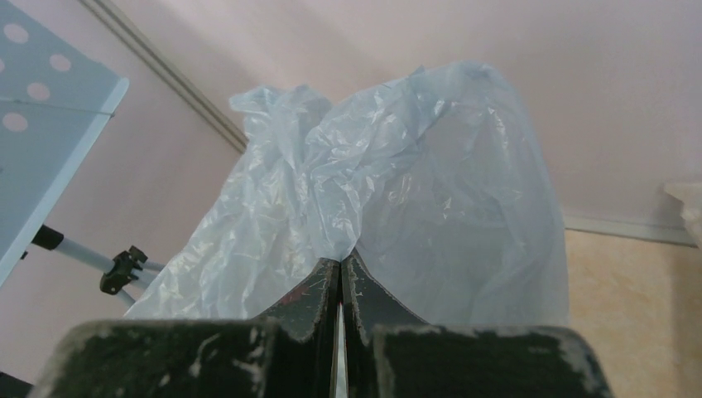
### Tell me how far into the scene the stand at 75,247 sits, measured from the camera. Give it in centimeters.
about 45.7 cm

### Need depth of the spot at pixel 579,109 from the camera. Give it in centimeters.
about 41.0 cm

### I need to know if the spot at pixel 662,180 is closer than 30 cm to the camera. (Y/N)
N

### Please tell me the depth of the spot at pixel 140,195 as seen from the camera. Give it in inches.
about 28.4 in

